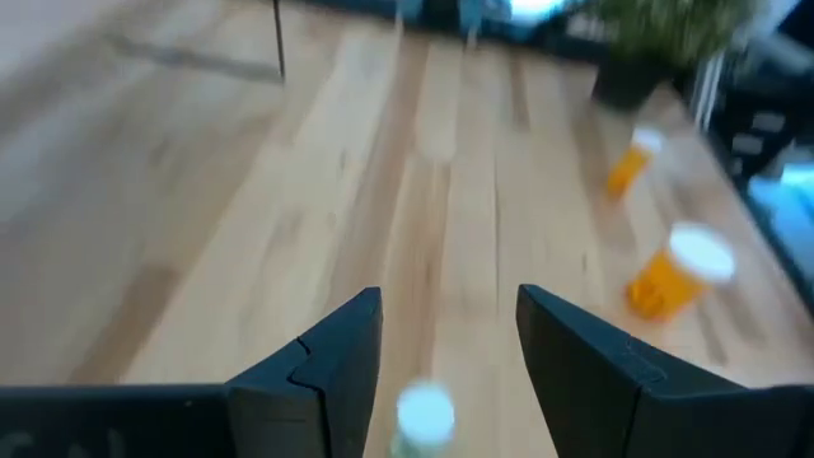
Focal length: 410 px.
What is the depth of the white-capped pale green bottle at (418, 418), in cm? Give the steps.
Physical size: about 2.6 cm
Edges: (397, 418), (454, 418)
Size in the image = 454 - 397 = 57 px
Depth = focal length * physical size / size in the image = 410 * 2.6 / 57 = 18.7 cm
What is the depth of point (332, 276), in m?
0.300
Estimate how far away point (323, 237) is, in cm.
32.3
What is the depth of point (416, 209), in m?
0.360
